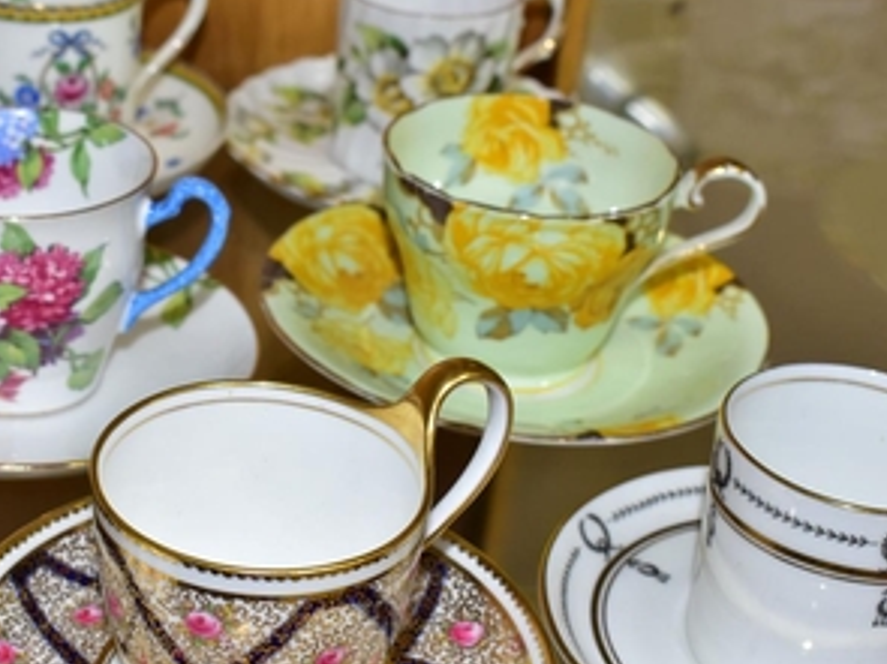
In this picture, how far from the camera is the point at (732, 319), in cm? 67 centimetres
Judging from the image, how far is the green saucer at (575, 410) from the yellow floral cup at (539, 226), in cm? 5 centimetres
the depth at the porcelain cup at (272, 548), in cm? 58 centimetres
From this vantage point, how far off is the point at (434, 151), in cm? 69 centimetres
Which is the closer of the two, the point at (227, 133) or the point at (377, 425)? the point at (377, 425)
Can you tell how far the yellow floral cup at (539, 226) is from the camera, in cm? 62 centimetres
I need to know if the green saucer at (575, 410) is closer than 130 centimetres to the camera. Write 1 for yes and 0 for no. 1
